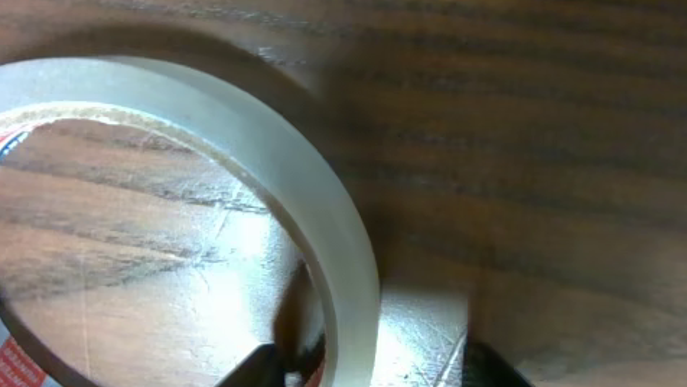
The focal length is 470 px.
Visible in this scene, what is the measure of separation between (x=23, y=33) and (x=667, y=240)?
0.122 metres

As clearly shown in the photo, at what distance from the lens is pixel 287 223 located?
80mm

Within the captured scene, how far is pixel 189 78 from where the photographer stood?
0.261ft

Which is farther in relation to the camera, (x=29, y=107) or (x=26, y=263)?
(x=26, y=263)

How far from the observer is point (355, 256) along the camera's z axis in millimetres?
86

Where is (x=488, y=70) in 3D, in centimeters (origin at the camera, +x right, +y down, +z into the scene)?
(2.5, -2.1, 7.8)

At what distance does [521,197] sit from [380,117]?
0.097 feet

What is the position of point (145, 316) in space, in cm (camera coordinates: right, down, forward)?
(-4.3, 2.7, 10.3)

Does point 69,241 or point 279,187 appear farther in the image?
point 69,241

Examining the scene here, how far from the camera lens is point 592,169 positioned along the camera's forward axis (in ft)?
0.265

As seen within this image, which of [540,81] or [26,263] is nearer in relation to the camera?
[540,81]

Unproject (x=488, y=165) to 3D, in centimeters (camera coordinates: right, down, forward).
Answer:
(2.6, -0.5, 8.3)

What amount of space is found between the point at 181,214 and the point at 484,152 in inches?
2.33

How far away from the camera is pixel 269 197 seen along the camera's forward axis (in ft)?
0.259

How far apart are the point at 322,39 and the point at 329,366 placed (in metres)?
0.059

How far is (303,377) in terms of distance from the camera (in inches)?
3.99

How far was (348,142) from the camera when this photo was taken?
0.085m

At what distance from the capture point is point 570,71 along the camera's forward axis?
76 mm

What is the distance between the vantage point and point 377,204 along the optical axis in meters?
0.088

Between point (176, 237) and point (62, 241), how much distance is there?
0.082ft

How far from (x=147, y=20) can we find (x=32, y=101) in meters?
0.023
